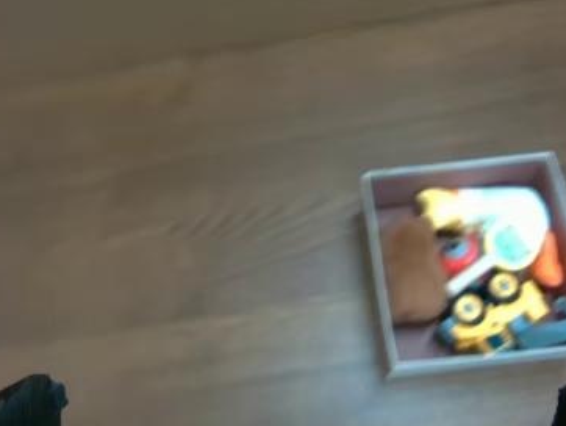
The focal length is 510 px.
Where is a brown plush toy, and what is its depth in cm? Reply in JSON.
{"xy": [413, 273], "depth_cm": 47.8}
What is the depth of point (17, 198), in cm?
63.0
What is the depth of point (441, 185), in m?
0.545
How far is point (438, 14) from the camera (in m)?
0.703
